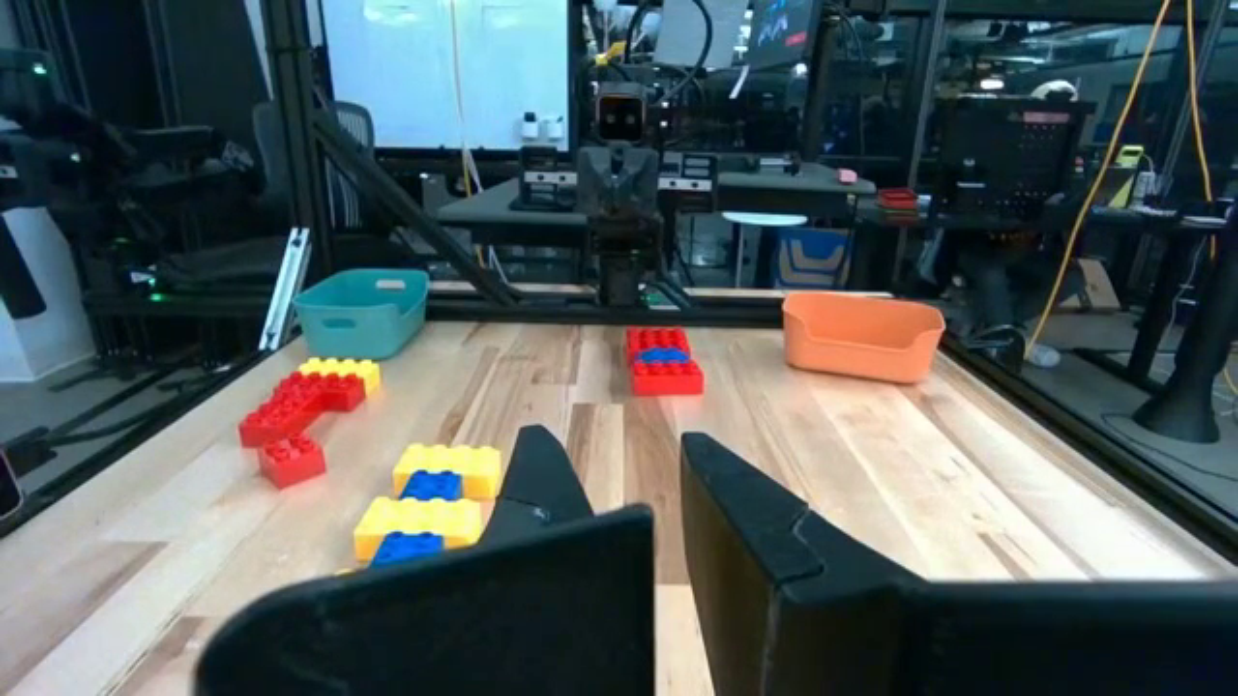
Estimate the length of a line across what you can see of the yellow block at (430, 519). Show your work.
Physical size ≈ 6.9 cm
Endpoints: (354, 534), (479, 511)
Size in pixels = √((479 − 354)² + (534 − 511)²) = 127 px
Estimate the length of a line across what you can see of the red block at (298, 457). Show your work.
Physical size ≈ 4.0 cm
Endpoints: (261, 471), (319, 450)
Size in pixels = √((319 − 261)² + (471 − 450)²) = 62 px
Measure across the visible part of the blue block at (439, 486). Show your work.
Physical size ≈ 3.3 cm
Endpoints: (407, 486), (461, 486)
Size in pixels = 461 − 407 = 54 px
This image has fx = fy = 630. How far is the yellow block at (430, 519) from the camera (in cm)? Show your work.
Distance = focal length × physical size / size in pixels = 630 × 6.9 / 127 = 34.2 cm
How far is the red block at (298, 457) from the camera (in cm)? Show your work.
Distance = focal length × physical size / size in pixels = 630 × 4.0 / 62 = 40.6 cm
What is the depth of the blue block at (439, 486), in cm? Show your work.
Distance = focal length × physical size / size in pixels = 630 × 3.3 / 54 = 38.5 cm
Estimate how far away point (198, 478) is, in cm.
42.4
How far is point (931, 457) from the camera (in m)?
0.485
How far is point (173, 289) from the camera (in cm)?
76.5
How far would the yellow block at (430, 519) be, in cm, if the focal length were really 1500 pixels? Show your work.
Distance = focal length × physical size / size in pixels = 1500 × 6.9 / 127 = 81.5 cm
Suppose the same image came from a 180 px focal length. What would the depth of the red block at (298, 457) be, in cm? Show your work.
Distance = focal length × physical size / size in pixels = 180 × 4.0 / 62 = 11.6 cm
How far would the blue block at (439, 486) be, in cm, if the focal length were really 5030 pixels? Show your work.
Distance = focal length × physical size / size in pixels = 5030 × 3.3 / 54 = 307.4 cm
